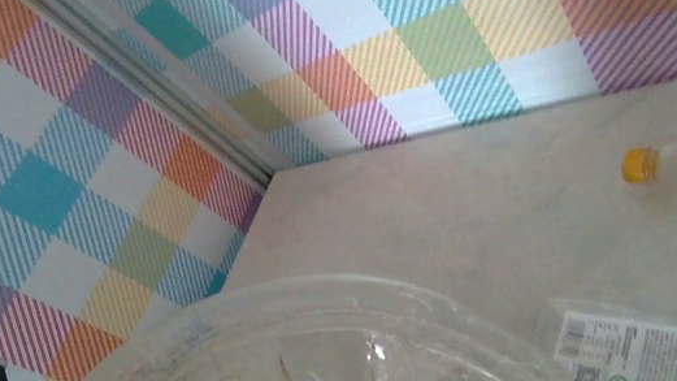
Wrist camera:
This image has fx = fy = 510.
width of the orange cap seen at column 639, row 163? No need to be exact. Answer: Looks like 27 mm.
